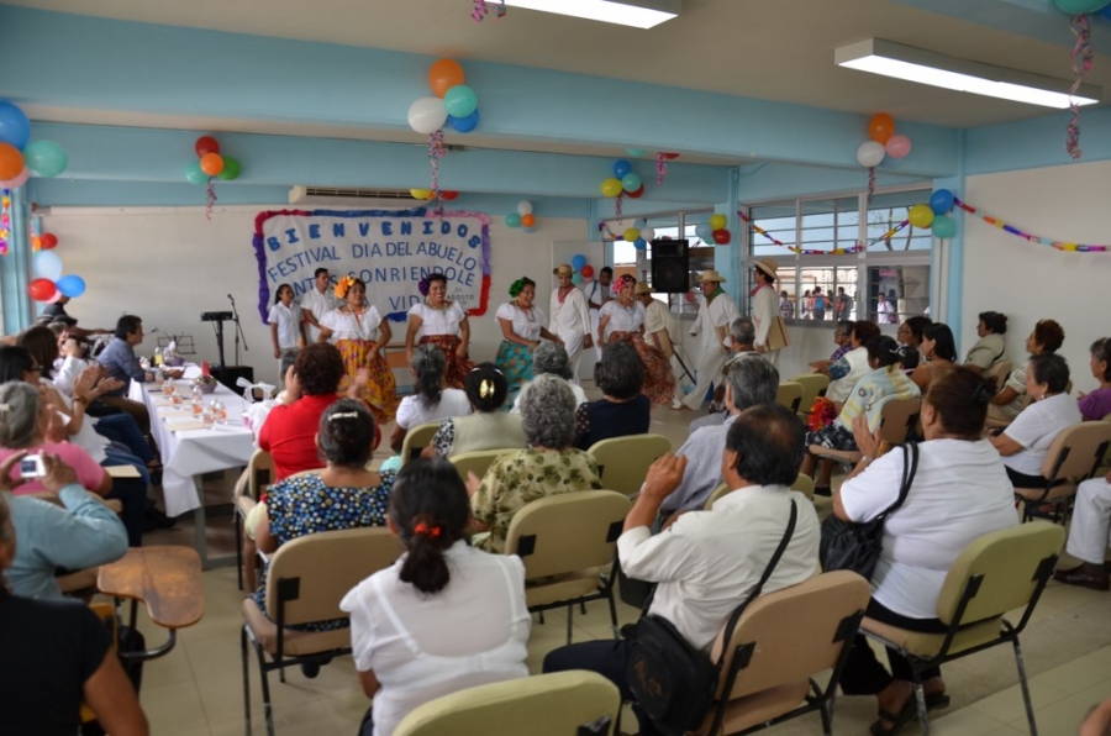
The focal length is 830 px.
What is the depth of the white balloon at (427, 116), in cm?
475.8
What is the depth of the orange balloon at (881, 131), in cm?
671.1
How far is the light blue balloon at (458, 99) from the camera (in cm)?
472.7
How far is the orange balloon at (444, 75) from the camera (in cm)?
478.9
